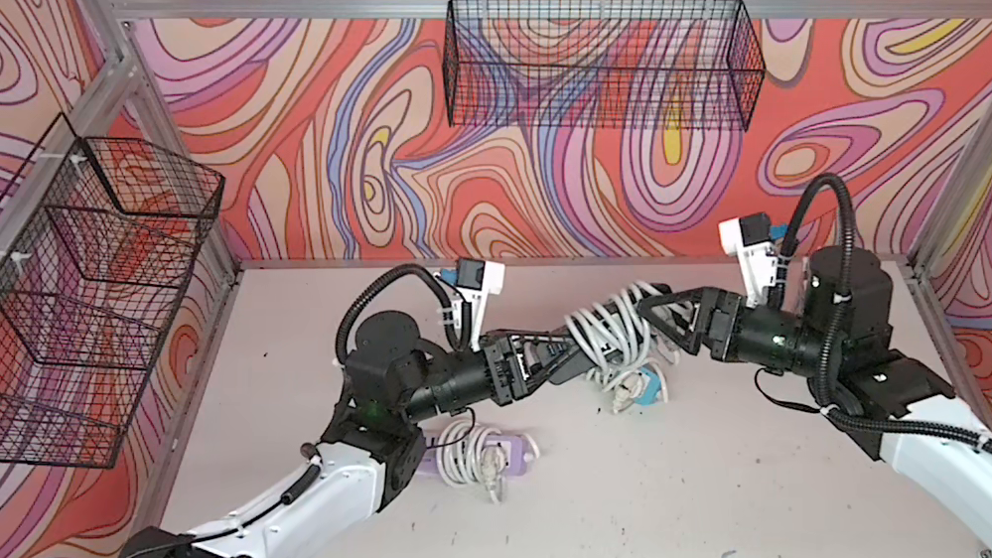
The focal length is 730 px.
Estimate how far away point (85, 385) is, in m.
0.75
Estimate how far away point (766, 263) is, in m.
0.70
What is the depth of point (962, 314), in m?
1.16
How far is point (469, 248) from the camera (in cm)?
124.3
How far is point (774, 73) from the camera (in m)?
1.02
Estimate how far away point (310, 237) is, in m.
1.22
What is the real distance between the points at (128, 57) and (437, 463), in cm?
65.8
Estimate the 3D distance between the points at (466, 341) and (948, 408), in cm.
40.9
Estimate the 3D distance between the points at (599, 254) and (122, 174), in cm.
72.1
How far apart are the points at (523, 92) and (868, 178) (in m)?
0.56
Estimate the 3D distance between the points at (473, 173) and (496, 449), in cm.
45.6
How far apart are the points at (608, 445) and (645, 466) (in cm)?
5.9
